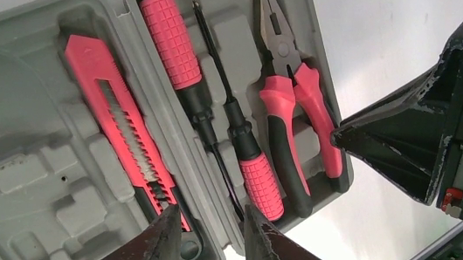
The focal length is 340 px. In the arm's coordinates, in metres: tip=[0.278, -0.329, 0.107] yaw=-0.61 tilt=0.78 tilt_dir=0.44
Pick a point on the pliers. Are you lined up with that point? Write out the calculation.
Pliers: pixel (293, 84)
Going straight down, the gripper lands at: (160, 177)
Offset right in the picture ≈ 0.096 m
Offset up in the picture ≈ 0.058 m
Picture right, in the arm's axes = (cos(yaw), sin(yaw)) = (cos(-0.61), sin(-0.61)) = (0.820, -0.573)
Picture up, in the arm's axes = (-sin(yaw), cos(yaw)) = (0.573, 0.820)
Move = offset right * picture right + offset up * picture up = 0.096 * (0.820, -0.573) + 0.058 * (0.573, 0.820) = (0.112, -0.007) m
Target = tip + move = (0.278, -0.329) + (0.112, -0.007) = (0.390, -0.336) m
Distance to move = sqrt(0.112^2 + (-0.007)^2) = 0.112 m
Lined up (within 0.02 m)? 0.112 >= 0.02, so no
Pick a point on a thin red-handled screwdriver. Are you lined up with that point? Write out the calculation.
Thin red-handled screwdriver: pixel (261, 186)
Going straight down, the gripper lands at: (160, 177)
Offset right in the picture ≈ 0.073 m
Offset up in the picture ≈ -0.014 m
Picture right, in the arm's axes = (cos(yaw), sin(yaw)) = (cos(-0.61), sin(-0.61)) = (0.820, -0.573)
Picture up, in the arm's axes = (-sin(yaw), cos(yaw)) = (0.573, 0.820)
Move = offset right * picture right + offset up * picture up = 0.073 * (0.820, -0.573) + (-0.014) * (0.573, 0.820) = (0.052, -0.053) m
Target = tip + move = (0.278, -0.329) + (0.052, -0.053) = (0.330, -0.382) m
Distance to move = sqrt(0.052^2 + (-0.053)^2) = 0.074 m
Lined up (within 0.02 m)? 0.074 >= 0.02, so no
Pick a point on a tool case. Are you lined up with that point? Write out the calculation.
Tool case: pixel (36, 196)
Going straight down, the gripper lands at: (160, 177)
Offset right in the picture ≈ -0.072 m
Offset up in the picture ≈ -0.005 m
Picture right, in the arm's axes = (cos(yaw), sin(yaw)) = (cos(-0.61), sin(-0.61)) = (0.820, -0.573)
Picture up, in the arm's axes = (-sin(yaw), cos(yaw)) = (0.573, 0.820)
Move = offset right * picture right + offset up * picture up = -0.072 * (0.820, -0.573) + (-0.005) * (0.573, 0.820) = (-0.062, 0.037) m
Target = tip + move = (0.278, -0.329) + (-0.062, 0.037) = (0.216, -0.292) m
Distance to move = sqrt((-0.062)^2 + 0.037^2) = 0.072 m
Lined up (within 0.02 m)? 0.072 >= 0.02, so no
